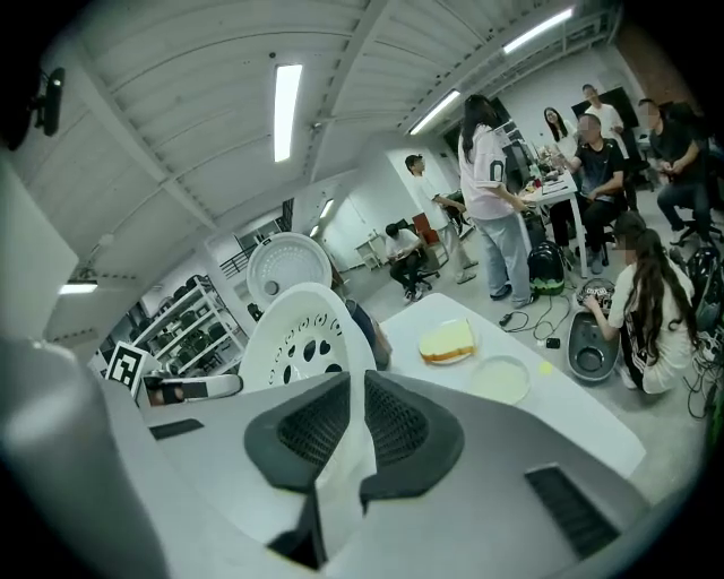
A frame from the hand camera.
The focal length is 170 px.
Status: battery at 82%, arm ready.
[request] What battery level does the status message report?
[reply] The battery level is 82%.
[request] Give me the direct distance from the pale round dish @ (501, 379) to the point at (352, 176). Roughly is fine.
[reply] About 4.4 m
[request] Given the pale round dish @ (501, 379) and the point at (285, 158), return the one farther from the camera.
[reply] The point at (285, 158)
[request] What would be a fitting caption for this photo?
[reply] A gripper's view of a busy workshop where several people sit and stand around.
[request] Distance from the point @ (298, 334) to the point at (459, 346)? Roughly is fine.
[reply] About 0.3 m
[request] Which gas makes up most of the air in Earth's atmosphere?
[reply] Nitrogen makes up most of Earth's atmosphere.
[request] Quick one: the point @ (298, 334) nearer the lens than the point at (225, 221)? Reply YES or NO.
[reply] YES
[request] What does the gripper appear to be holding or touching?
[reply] It appears to be gripping a white plastic item with holes in it, like a basket or colander.
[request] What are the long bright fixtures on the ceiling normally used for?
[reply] They are normally used to light up a room.
